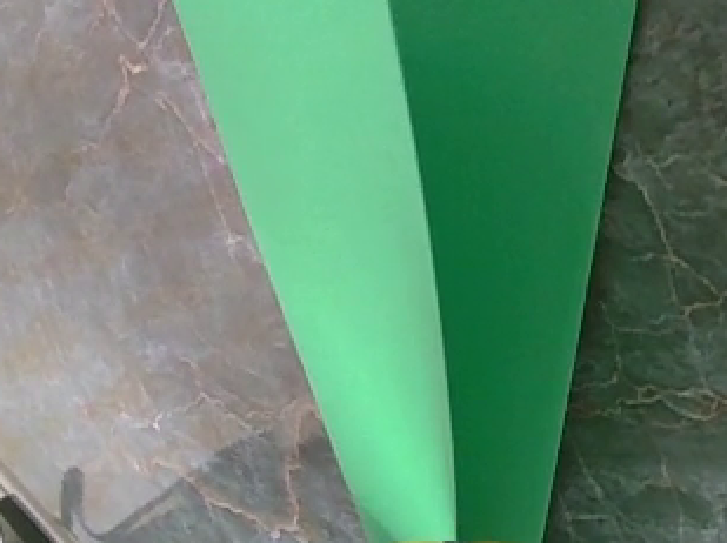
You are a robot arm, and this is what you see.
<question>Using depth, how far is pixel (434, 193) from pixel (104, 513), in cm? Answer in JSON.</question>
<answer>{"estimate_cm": 31.9}</answer>
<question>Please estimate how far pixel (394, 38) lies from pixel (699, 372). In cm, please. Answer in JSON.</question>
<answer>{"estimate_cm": 5.9}</answer>
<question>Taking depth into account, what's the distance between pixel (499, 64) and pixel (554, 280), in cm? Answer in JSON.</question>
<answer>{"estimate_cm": 3.0}</answer>
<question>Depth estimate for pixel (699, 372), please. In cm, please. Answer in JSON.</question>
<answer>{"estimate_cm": 11.8}</answer>
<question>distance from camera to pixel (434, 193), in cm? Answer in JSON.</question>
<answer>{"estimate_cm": 11.7}</answer>
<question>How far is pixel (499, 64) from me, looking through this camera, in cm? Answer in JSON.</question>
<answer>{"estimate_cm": 10.9}</answer>
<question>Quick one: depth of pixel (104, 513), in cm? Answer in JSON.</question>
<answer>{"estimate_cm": 39.4}</answer>
